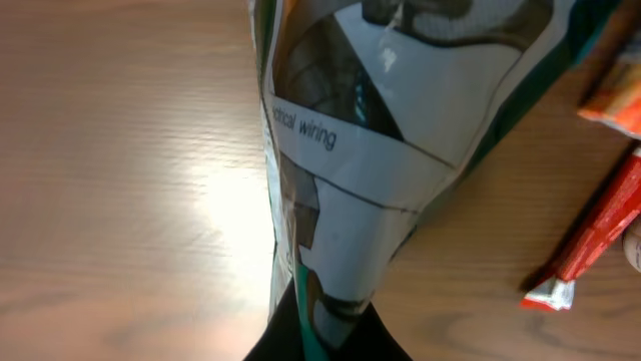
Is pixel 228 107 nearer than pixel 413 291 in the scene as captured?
Yes

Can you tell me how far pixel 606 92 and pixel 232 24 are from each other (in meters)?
0.172

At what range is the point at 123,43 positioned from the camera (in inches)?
5.74

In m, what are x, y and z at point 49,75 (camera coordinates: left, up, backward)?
(0.126, 0.048, -0.151)

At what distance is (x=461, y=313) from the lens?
0.229 m

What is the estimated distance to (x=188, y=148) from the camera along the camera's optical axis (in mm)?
169

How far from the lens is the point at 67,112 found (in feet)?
0.520

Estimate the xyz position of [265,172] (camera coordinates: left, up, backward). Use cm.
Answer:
(2.8, 0.3, -17.6)

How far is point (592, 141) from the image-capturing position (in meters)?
0.174

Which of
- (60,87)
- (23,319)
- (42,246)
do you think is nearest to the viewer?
(60,87)

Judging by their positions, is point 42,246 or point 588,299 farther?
point 588,299

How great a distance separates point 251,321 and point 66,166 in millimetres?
148

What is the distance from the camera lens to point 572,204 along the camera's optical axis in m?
0.191

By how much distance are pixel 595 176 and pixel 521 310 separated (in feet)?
0.348

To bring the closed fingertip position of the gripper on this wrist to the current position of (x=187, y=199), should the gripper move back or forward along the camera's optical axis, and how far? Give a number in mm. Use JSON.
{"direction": "forward", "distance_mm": 87}

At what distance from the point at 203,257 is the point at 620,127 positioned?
0.225 metres

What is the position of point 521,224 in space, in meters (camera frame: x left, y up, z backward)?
(-0.124, -0.028, -0.197)

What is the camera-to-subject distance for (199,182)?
0.177 meters

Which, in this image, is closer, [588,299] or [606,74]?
[606,74]

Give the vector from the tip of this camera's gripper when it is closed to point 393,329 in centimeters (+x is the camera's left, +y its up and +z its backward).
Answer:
(-5.5, -7.4, -13.9)

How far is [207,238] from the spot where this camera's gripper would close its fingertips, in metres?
0.118

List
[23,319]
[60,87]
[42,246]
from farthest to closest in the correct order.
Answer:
1. [23,319]
2. [42,246]
3. [60,87]

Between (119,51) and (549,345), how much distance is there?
0.342 m

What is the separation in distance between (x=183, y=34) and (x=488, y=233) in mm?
199

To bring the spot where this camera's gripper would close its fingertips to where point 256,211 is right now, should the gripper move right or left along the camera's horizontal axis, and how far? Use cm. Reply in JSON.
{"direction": "left", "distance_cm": 3.4}

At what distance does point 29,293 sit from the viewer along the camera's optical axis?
209 mm

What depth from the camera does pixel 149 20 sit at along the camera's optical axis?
0.466 feet
